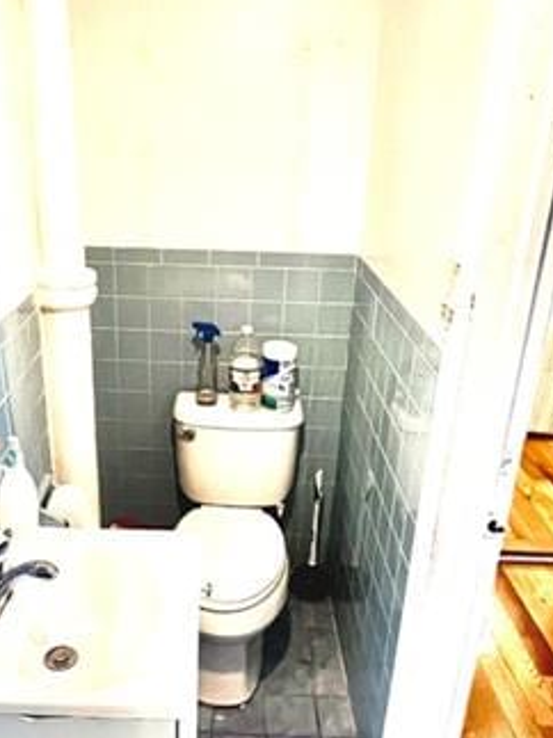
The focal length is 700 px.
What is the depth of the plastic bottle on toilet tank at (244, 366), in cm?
208.4
